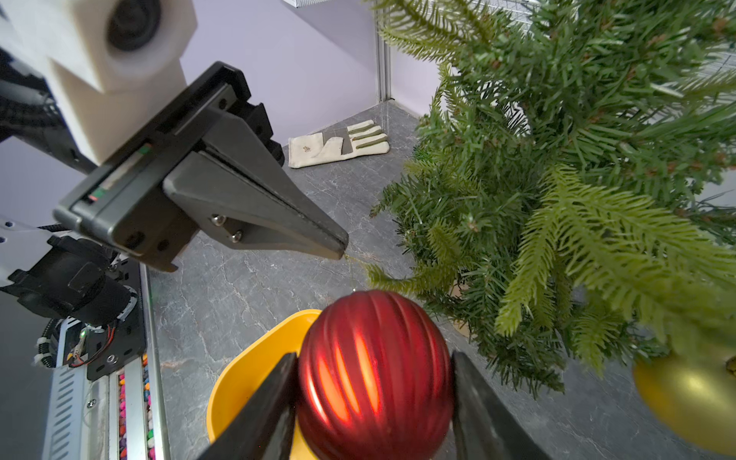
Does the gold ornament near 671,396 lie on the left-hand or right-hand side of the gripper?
Right
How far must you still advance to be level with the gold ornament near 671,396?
2.8 centimeters
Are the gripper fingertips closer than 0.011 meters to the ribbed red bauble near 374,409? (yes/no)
No
